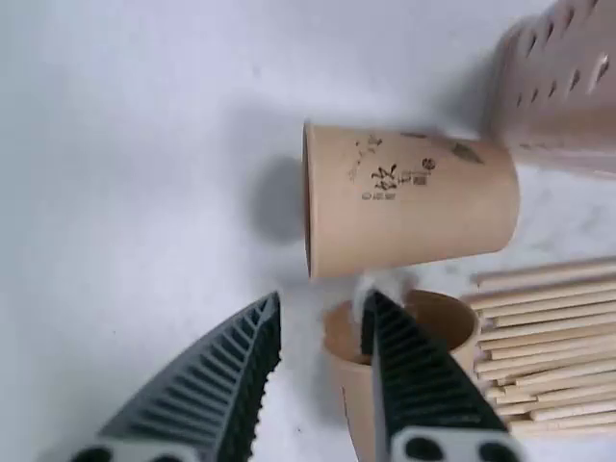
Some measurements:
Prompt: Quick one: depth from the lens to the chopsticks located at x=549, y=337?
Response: 23.5 cm.

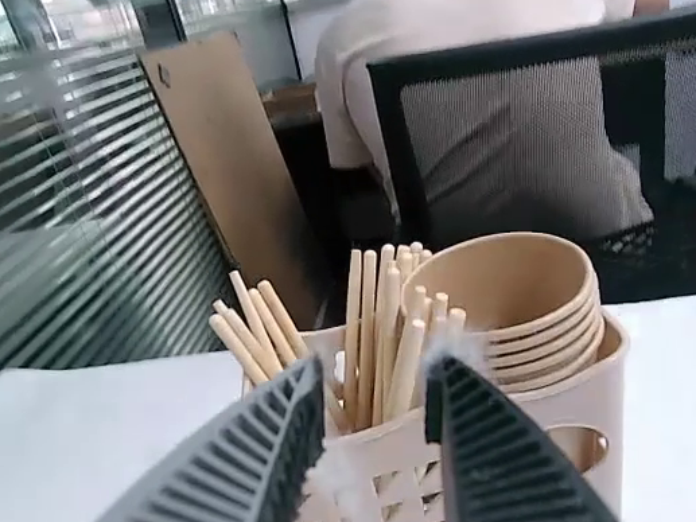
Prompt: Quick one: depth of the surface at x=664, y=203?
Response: 72.4 cm.

